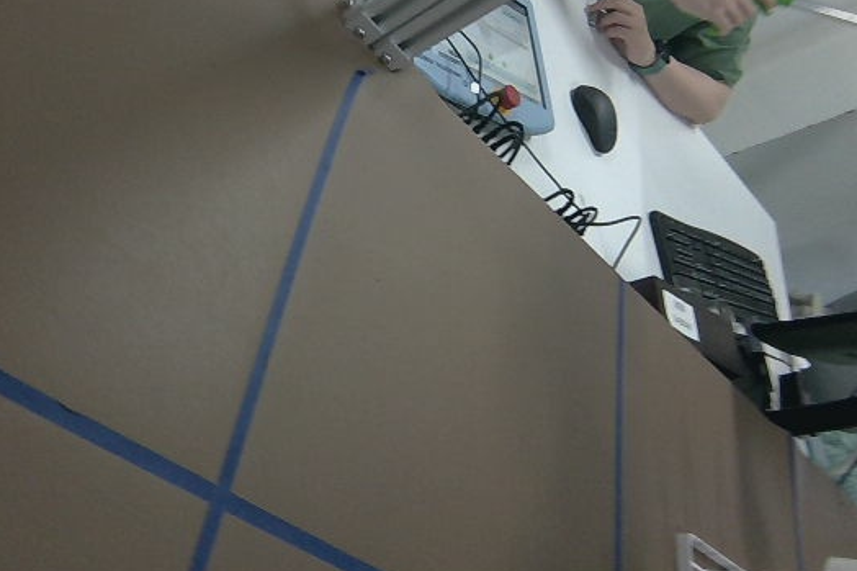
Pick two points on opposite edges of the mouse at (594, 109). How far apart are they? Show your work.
Physical size ≈ 9.0 cm
Edge pixels: (583, 86), (613, 146)
Size in pixels = √((613 − 583)² + (146 − 86)²) = 67 px
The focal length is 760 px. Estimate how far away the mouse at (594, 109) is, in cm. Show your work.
Distance from the camera = focal length × physical size ÷ size in pixels = 760 × 9.0 ÷ 67 = 102.1 cm
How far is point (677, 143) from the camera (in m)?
1.201
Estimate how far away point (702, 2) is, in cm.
113.1
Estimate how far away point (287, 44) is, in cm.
56.6
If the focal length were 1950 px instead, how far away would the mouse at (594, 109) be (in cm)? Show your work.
Distance from the camera = focal length × physical size ÷ size in pixels = 1950 × 9.0 ÷ 67 = 261.9 cm
